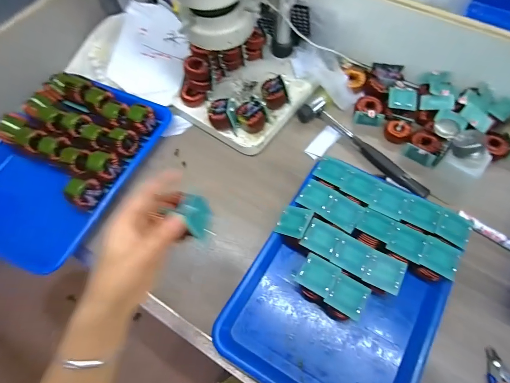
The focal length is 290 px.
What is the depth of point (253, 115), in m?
0.455
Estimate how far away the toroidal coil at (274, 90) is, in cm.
49.6
